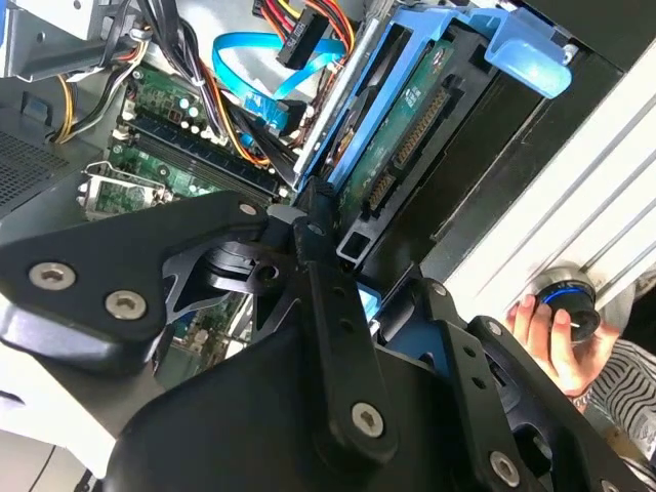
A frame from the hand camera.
Where along the depth axis is pixel [298, 356], counting from the camera? Give it in millimetres. Number only. 78
how far away is pixel [150, 78] from the camera in this shot
Give it in millimetres. Number only. 332
Depth to pixel [27, 424], please. Give it in millimetres. Number only. 68
Give me the direct distance from pixel [81, 100] to pixel [524, 279]. Give it in millimetres. Number only. 469
I need to know: is pixel [21, 224] over 160 mm from the camera? Reply YES or NO. YES
How far into the scene is pixel [81, 100], counting from the camera? Give it in millimetres. Number only. 349
how far away is pixel [524, 279] from the camera in this shot
Give it in millimetres. Number only. 444
